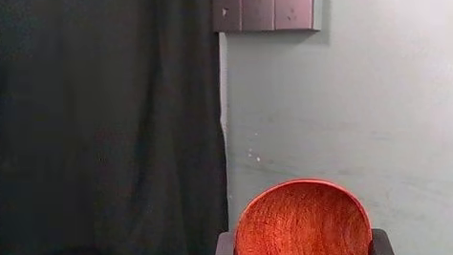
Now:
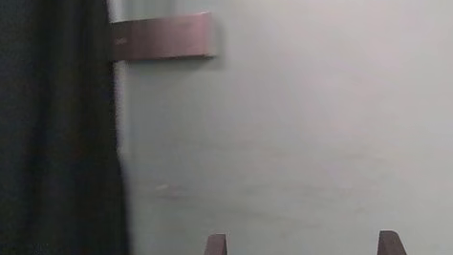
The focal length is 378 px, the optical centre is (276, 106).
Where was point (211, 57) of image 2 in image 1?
[314, 31]
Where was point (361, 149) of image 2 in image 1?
out of view
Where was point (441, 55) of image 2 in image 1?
out of view
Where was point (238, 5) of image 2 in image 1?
out of view
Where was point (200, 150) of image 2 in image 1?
[297, 127]
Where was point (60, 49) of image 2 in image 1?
[168, 19]
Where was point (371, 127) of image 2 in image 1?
out of view
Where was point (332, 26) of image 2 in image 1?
out of view
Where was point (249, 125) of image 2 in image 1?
[351, 106]
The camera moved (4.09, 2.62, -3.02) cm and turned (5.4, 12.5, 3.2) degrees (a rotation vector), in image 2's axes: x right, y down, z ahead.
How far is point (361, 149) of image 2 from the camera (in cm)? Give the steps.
In image 1: out of view, so can't triangulate
Estimated depth ≈ 68.5 cm
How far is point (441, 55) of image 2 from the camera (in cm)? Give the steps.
In image 1: out of view, so can't triangulate
Estimated depth ≈ 62.8 cm
